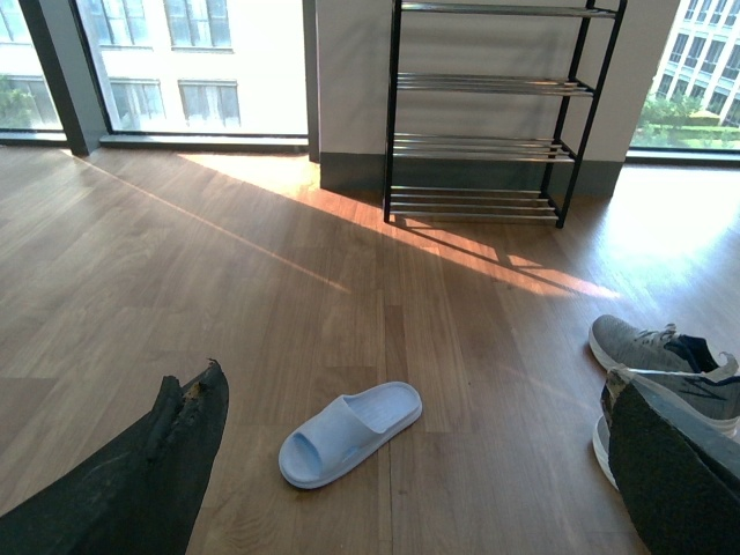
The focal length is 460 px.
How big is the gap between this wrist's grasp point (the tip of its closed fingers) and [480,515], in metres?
0.57

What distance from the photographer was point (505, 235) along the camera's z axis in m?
1.19

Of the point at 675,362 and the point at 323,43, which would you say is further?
the point at 323,43

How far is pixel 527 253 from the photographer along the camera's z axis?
1116 mm

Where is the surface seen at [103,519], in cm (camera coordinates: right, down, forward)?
(-3.5, 3.1, 6.0)

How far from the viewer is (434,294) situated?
0.96m

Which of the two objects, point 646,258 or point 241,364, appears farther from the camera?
point 646,258

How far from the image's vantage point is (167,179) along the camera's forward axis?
4.780 feet

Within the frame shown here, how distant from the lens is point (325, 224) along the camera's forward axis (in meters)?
1.22

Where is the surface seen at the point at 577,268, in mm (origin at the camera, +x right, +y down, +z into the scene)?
(482, -35, 1064)

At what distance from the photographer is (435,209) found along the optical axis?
1.30 metres

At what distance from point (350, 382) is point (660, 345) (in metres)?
0.50

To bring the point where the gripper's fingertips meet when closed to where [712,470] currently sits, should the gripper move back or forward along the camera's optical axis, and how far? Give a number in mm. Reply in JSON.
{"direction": "back", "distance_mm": 31}

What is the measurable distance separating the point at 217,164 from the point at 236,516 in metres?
1.27

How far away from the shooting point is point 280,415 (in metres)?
0.70

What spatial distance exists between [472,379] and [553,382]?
0.446ft

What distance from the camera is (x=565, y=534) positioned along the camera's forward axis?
562mm

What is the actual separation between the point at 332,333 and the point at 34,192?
1.11m

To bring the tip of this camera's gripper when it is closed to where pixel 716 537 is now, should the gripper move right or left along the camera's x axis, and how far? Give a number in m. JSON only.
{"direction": "right", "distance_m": 0.044}

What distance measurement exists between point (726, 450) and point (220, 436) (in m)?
0.09

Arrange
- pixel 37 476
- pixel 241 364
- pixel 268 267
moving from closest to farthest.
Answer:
pixel 37 476 < pixel 241 364 < pixel 268 267

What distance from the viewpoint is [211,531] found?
554 mm

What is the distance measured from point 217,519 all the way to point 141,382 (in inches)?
11.13

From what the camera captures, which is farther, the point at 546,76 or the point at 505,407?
the point at 546,76

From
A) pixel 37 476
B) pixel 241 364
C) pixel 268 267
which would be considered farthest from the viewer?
pixel 268 267

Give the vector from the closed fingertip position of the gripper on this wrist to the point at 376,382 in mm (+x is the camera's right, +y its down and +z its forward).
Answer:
(3, 139, 654)

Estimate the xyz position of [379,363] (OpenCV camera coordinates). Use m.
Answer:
(0.018, 0.136, 0.792)
